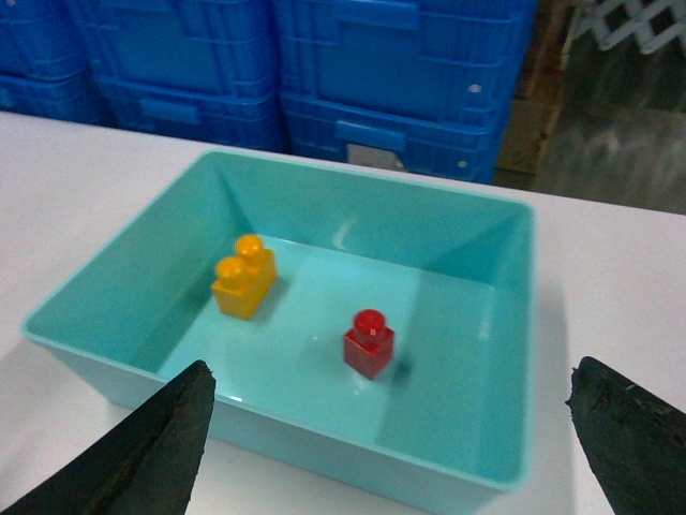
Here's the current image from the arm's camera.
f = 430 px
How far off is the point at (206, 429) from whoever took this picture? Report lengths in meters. 0.094
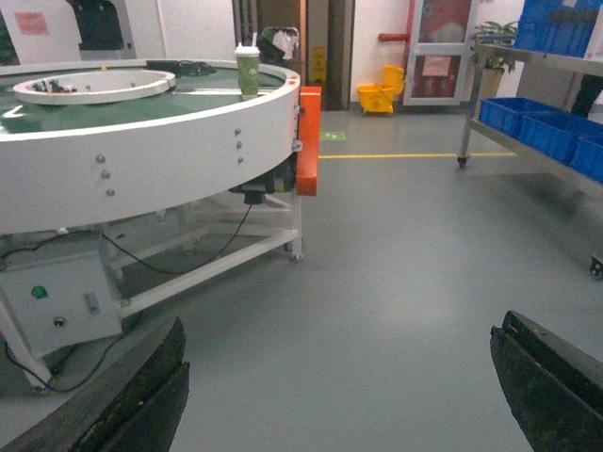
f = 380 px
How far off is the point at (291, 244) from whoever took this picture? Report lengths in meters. 1.998
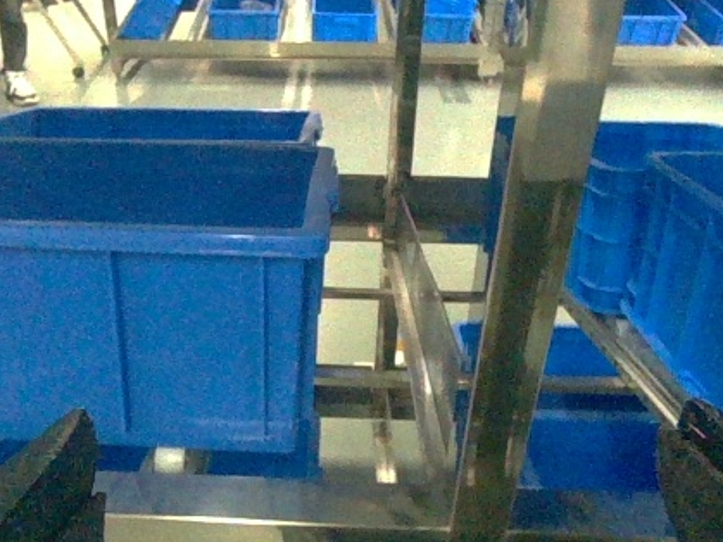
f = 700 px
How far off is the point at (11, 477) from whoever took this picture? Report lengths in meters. 0.083
